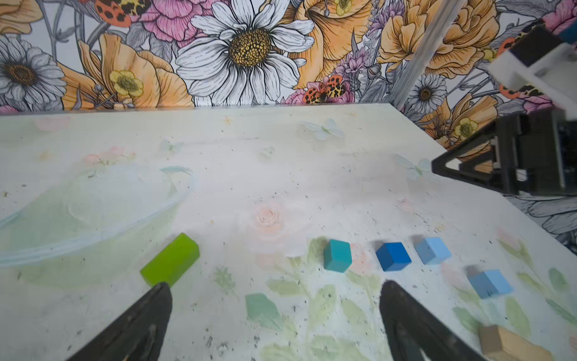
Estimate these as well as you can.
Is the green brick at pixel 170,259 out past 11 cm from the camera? Yes
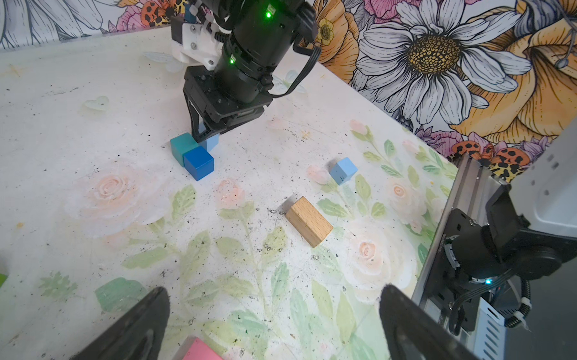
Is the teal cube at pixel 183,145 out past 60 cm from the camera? No
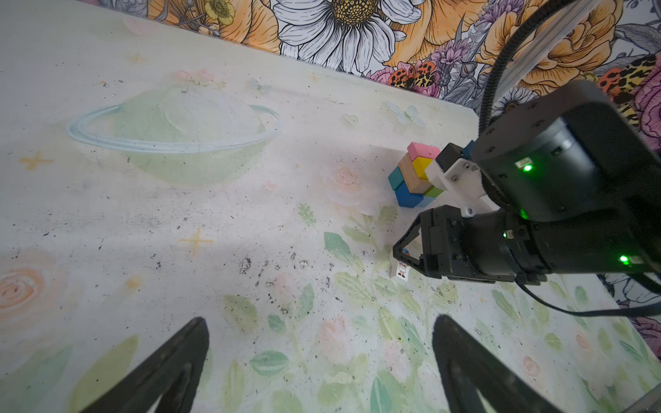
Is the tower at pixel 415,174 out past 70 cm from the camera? No
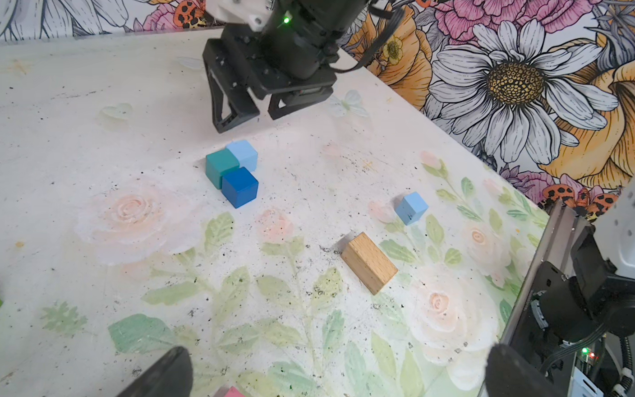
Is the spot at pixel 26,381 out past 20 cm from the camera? Yes
